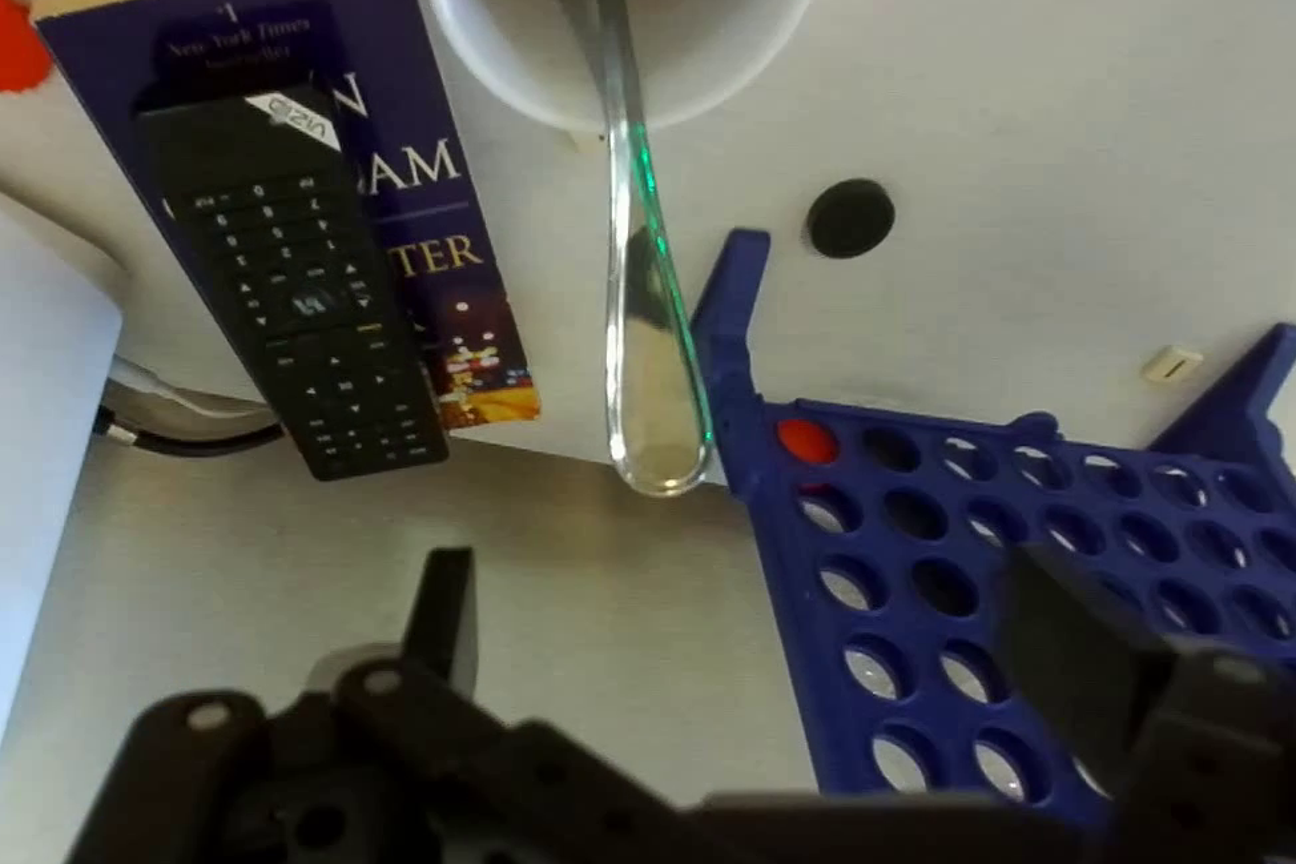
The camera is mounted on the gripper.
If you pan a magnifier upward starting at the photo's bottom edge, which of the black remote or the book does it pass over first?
the black remote

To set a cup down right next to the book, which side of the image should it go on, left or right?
left

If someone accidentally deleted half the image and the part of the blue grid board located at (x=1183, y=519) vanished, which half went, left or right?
right

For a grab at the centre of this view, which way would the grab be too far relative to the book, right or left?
right

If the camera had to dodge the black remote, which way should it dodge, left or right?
right

